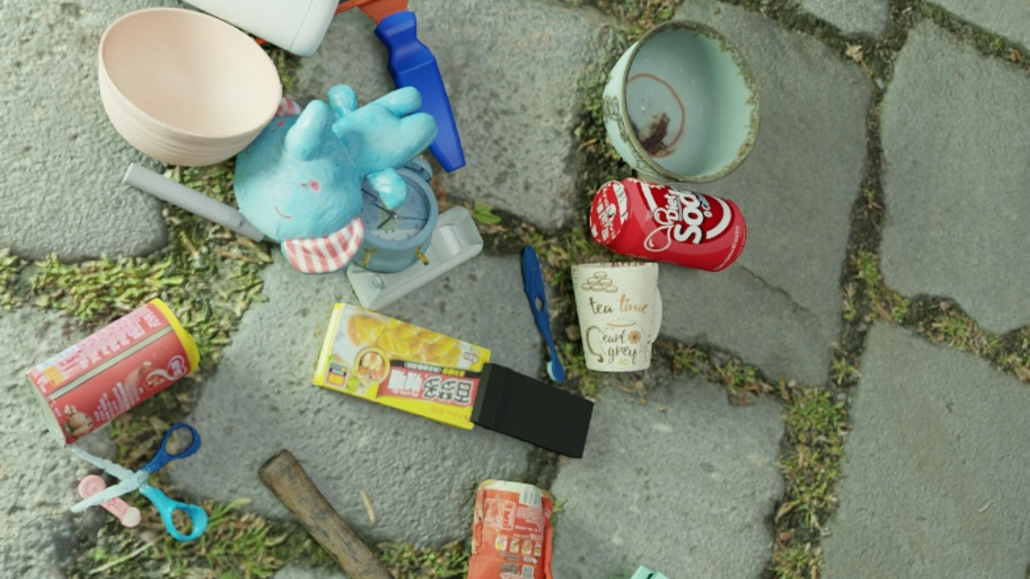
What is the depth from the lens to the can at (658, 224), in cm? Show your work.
Opposite edges: (590, 208), (745, 241)
Physical span across the view ≈ 15.5 cm
Span in the image = √((745 - 590)² + (241 - 208)²) = 158 px
Focal length ≈ 1210 px
Depth = focal length × physical span / span in the image = 1210 × 15.5 / 158 = 118.7 cm
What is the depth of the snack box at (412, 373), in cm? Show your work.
Opposite edges: (322, 344), (477, 390)
Physical span across the view ≈ 14.4 cm
Span in the image = √((477 - 322)² + (390 - 344)²) = 162 px
Depth = focal length × physical span / span in the image = 1210 × 14.4 / 162 = 107.6 cm
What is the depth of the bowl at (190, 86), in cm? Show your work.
Opposite edges: (98, 84), (282, 85)
Physical span across the view ≈ 15.1 cm
Span in the image = √((282 - 98)² + (85 - 84)²) = 184 px
Depth = focal length × physical span / span in the image = 1210 × 15.1 / 184 = 99.3 cm
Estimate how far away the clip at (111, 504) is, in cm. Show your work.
Opposite edges: (80, 481), (140, 521)
Physical span across the view ≈ 5.8 cm
Span in the image = √((140 - 80)² + (521 - 481)²) = 72 px
Depth = focal length × physical span / span in the image = 1210 × 5.8 / 72 = 97.5 cm
